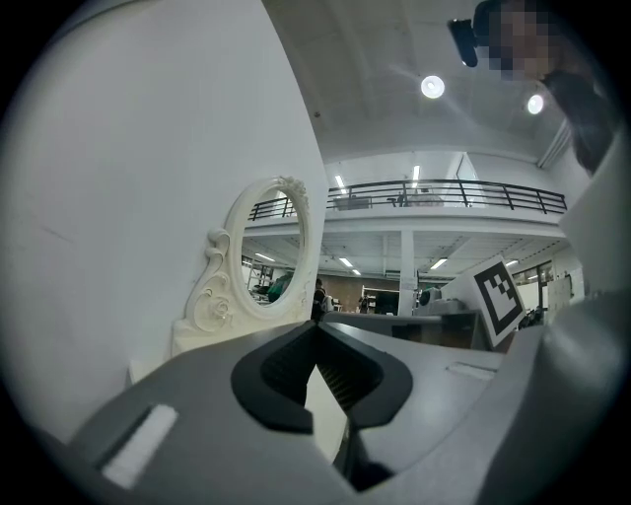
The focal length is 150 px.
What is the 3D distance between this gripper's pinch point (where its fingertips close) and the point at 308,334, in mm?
20

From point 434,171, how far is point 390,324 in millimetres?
5864

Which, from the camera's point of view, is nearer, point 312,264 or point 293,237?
point 312,264

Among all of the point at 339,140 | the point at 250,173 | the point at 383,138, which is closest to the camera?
the point at 250,173

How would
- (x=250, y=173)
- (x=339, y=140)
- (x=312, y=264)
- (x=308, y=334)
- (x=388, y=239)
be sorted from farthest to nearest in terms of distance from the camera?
(x=339, y=140) > (x=388, y=239) > (x=312, y=264) > (x=250, y=173) > (x=308, y=334)

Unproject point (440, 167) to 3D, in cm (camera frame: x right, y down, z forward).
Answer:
(395.4, -267.6, 348.2)

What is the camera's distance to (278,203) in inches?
181.43

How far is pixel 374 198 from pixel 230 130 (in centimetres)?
360.6

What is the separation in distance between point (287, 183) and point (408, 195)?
3446mm

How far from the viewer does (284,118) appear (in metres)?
0.706

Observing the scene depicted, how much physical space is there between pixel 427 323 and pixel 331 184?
587.7 cm

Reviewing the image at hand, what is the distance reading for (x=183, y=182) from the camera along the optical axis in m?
0.326

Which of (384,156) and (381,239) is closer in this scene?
(381,239)

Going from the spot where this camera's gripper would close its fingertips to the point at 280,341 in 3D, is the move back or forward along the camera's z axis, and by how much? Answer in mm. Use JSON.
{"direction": "back", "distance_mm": 32}

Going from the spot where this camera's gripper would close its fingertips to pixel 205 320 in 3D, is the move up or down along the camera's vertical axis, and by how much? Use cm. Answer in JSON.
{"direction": "down", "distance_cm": 15.1}

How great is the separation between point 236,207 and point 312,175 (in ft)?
2.478

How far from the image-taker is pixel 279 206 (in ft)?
14.902

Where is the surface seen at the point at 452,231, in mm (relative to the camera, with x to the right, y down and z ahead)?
(2673, -404, 2278)

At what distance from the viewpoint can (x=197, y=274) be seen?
383 mm

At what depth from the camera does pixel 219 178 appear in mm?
429

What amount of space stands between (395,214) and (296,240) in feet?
8.951

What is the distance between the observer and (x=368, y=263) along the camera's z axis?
5.165m

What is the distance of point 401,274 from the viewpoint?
92.24 inches

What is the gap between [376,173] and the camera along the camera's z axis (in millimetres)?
4516

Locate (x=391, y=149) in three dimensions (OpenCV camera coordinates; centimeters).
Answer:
(232.3, -308.9, 366.2)

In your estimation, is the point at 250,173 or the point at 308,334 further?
the point at 250,173

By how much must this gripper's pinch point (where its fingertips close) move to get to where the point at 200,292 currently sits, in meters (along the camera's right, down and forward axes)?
(-0.331, 0.062, 0.246)
